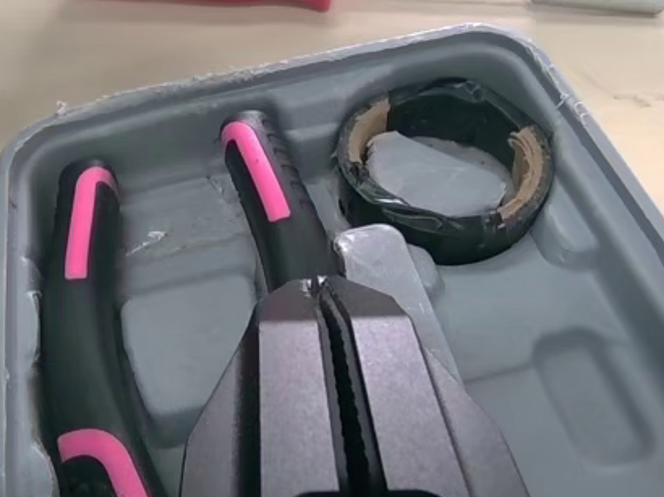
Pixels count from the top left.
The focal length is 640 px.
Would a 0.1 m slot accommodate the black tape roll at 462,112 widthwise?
Yep
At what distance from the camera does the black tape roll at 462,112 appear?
0.146 m, roughly.
